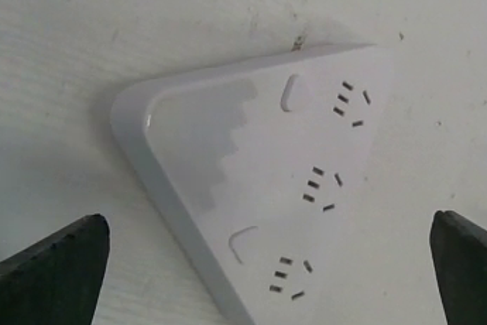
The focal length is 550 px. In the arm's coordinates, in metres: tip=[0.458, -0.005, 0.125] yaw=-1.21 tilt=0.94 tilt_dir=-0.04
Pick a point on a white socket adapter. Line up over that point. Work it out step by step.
White socket adapter: at (250, 151)
Where the gripper would land: (193, 192)
Error right in the image ≈ 0.025 m
Error up in the image ≈ 0.014 m
Image right, in the arm's axes = (cos(yaw), sin(yaw)) = (cos(-1.21), sin(-1.21)) = (0.353, -0.936)
Image up, in the arm's axes = (-sin(yaw), cos(yaw)) = (0.936, 0.353)
Move = error right × image right + error up × image up = 0.025 × (0.353, -0.936) + 0.014 × (0.936, 0.353) = (0.022, -0.018) m
Target = tip + move = (0.458, -0.005) + (0.022, -0.018) = (0.480, -0.023) m
Distance to move = √(0.022² + (-0.018)²) = 0.028 m
Already lined up (within 0.02 m)? 0.028 ≥ 0.02, so no
